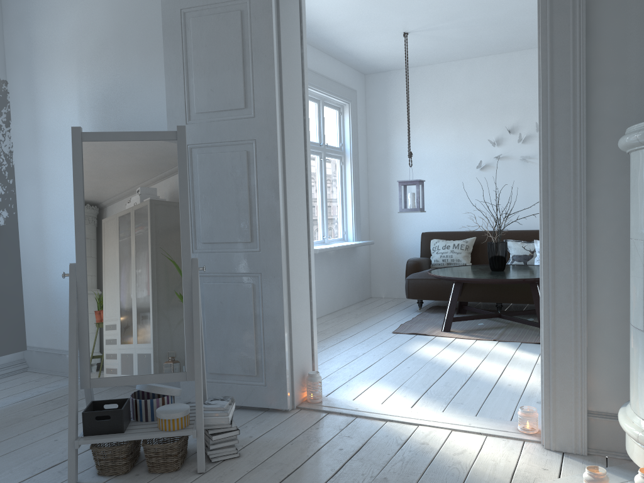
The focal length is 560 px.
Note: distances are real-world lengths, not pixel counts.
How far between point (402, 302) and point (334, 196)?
1513 millimetres

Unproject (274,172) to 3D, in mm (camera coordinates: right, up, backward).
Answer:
(-252, 420, -2958)

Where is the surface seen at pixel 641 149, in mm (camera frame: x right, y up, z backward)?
(1094, 349, -1912)

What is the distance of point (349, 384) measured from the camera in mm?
3518

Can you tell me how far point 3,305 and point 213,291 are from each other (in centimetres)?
141

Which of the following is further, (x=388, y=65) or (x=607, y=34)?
(x=388, y=65)

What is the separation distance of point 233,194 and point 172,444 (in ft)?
4.37

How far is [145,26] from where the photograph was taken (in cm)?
341

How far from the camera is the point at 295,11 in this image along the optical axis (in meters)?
3.12

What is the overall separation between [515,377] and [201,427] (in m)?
2.11

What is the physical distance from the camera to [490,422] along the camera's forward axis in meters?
2.78

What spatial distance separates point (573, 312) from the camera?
7.81ft

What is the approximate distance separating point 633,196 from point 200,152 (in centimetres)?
213

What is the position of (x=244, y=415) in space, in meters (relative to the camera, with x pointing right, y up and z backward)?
(-0.42, -0.89, -3.03)

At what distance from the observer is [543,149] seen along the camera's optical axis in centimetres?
239

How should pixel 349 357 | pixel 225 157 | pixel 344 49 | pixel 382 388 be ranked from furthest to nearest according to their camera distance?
pixel 344 49
pixel 349 357
pixel 382 388
pixel 225 157

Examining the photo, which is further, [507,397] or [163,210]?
[507,397]

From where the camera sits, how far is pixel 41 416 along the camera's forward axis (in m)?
3.13

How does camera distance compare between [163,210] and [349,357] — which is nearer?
[163,210]

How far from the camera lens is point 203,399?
2661 millimetres

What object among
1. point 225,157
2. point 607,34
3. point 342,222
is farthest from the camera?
point 342,222

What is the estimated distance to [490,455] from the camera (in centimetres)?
243

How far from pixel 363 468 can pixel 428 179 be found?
4.85 metres
